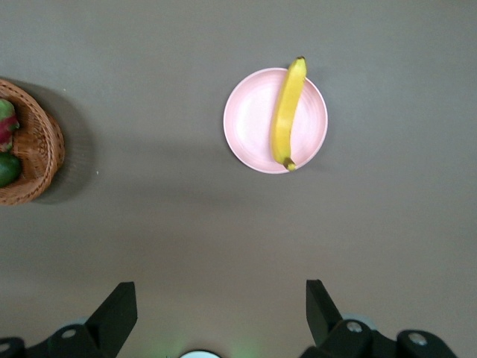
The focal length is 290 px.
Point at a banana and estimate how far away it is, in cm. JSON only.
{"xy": [287, 112], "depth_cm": 51.1}
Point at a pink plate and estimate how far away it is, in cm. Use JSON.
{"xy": [250, 123], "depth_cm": 56.5}
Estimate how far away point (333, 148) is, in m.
0.572
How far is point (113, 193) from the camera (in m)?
0.624
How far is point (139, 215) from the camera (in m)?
0.632
